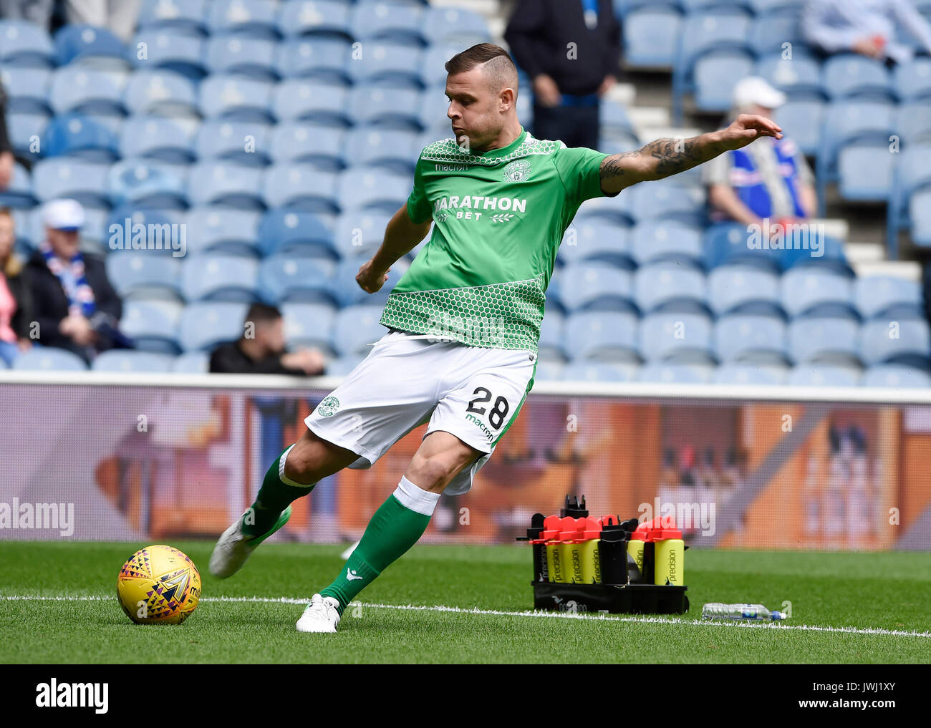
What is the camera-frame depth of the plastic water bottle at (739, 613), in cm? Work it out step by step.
Opposite edges: (702, 612), (786, 614)
Actual size parallel to the image plane: about 35.9 cm
Size in pixels = sqrt((786 - 702)^2 + (614 - 612)^2) = 84 px
Focal length: about 1370 px
Distance from the camera = focal length * actual size / size in pixels = 1370 * 35.9 / 84 = 585.5 cm
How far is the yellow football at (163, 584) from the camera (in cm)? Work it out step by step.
Opposite edges: (116, 584), (201, 584)
Actual size parallel to the image plane: about 30.3 cm
Size in pixels = 201 - 116 = 85 px
Distance from the camera = focal length * actual size / size in pixels = 1370 * 30.3 / 85 = 488.4 cm
